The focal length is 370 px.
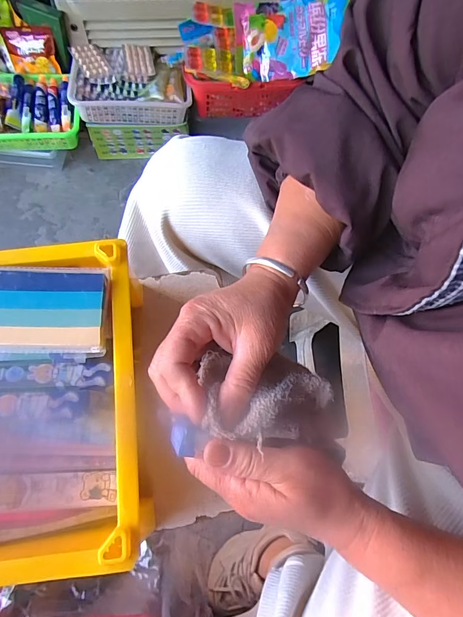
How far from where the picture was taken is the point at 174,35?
86.1 cm

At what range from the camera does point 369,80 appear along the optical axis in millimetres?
275

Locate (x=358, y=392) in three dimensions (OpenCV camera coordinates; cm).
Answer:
(17.5, 11.7, 51.8)

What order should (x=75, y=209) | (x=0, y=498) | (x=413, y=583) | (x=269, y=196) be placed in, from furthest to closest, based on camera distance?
1. (x=75, y=209)
2. (x=269, y=196)
3. (x=0, y=498)
4. (x=413, y=583)

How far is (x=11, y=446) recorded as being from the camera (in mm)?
258

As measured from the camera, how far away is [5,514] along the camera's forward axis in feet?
0.82

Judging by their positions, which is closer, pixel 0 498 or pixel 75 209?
pixel 0 498

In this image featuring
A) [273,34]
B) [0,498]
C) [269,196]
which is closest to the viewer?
[0,498]

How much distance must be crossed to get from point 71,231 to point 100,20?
0.47m

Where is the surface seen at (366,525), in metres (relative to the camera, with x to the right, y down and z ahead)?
(0.086, 0.138, 0.238)

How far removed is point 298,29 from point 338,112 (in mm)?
681

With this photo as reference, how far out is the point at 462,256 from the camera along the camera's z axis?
0.14 meters

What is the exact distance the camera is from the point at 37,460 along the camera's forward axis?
264 mm

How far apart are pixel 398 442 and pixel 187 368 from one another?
249mm

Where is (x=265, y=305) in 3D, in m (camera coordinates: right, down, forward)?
(0.023, -0.002, 0.257)

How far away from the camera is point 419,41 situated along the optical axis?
239 millimetres

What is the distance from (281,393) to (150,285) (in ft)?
0.64

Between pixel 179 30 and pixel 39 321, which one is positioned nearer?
pixel 39 321

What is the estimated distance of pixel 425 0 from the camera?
0.748ft

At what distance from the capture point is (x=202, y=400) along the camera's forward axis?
0.23 m

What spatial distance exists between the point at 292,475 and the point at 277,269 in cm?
14.4

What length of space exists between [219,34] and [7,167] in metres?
0.60

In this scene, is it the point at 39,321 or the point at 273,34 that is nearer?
the point at 39,321
